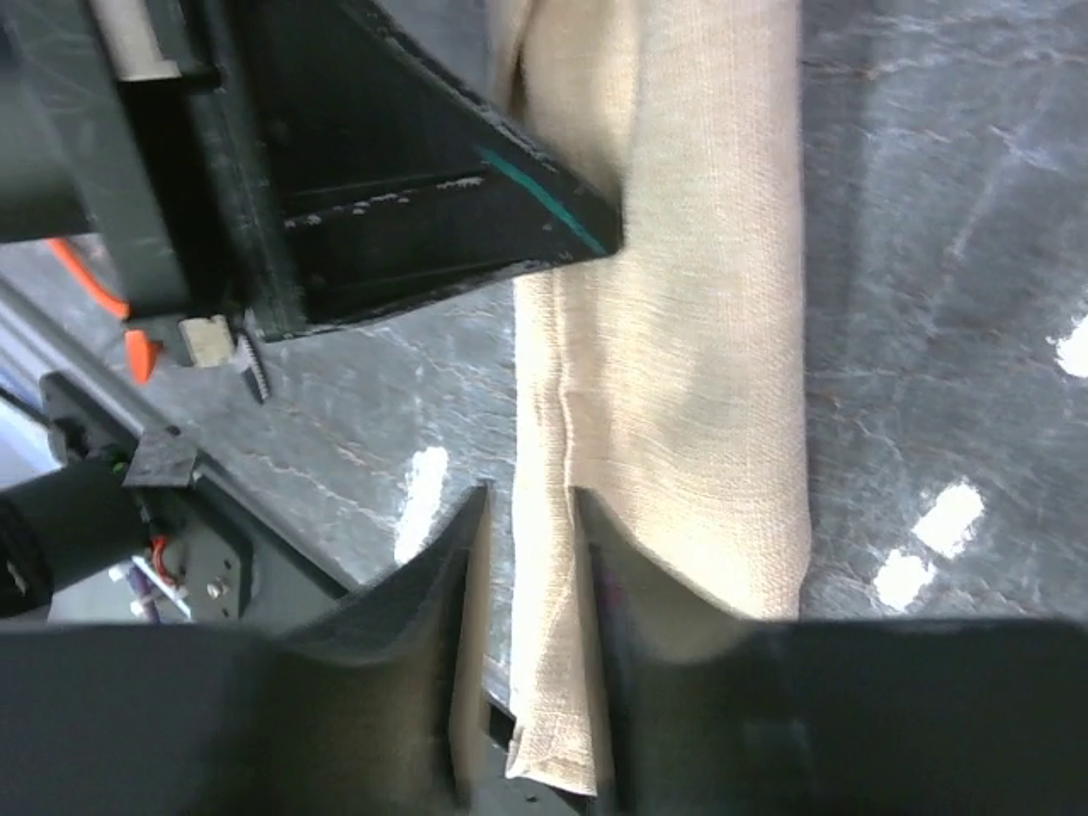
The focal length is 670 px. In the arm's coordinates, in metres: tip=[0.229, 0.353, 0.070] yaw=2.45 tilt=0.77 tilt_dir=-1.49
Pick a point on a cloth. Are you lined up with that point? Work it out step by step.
Cloth: pixel (663, 381)
Spot straight below the gripper: (620, 442)
Offset right in the picture: about 0.013 m
Offset up in the picture: about 0.021 m
Picture right, in the arm's axes = (cos(yaw), sin(yaw)) = (cos(2.45), sin(2.45)) = (-0.770, 0.638)
Picture up, in the arm's axes = (-sin(yaw), cos(yaw)) = (-0.638, -0.770)
Move = offset right * picture right + offset up * picture up = 0.013 * (-0.770, 0.638) + 0.021 * (-0.638, -0.770) = (-0.023, -0.008) m
Target = tip + move = (0.229, 0.353) + (-0.023, -0.008) = (0.206, 0.345) m
Distance to move = sqrt((-0.023)^2 + (-0.008)^2) = 0.024 m
Lined up (within 0.02 m)? 0.024 >= 0.02, so no
